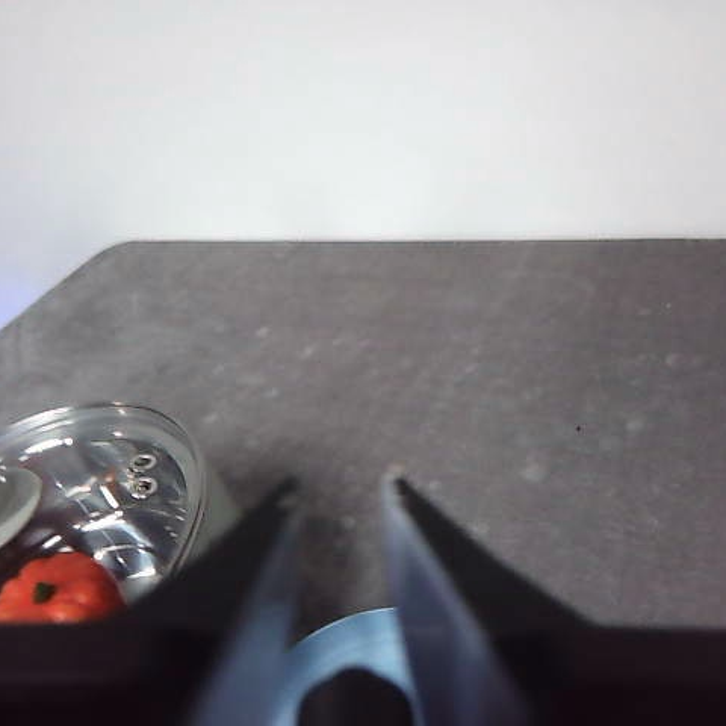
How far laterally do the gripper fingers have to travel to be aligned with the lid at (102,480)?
16.9 cm to the left
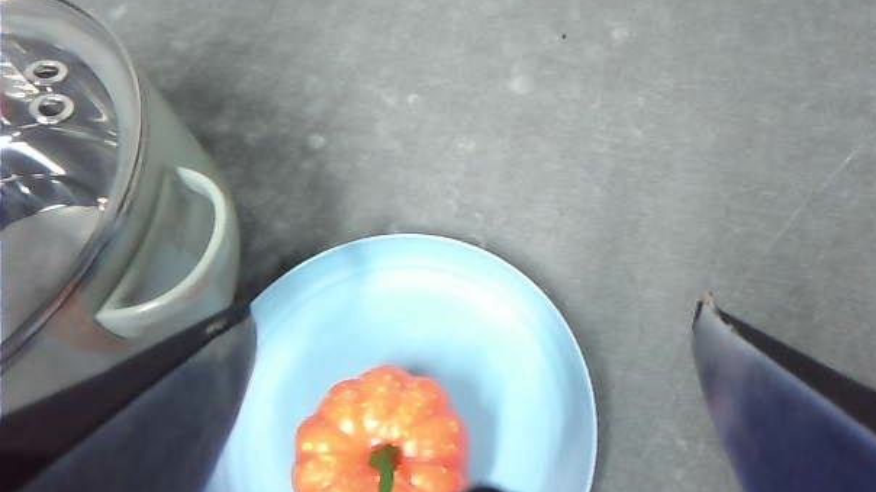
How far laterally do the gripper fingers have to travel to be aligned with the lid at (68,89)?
20.0 cm to the left
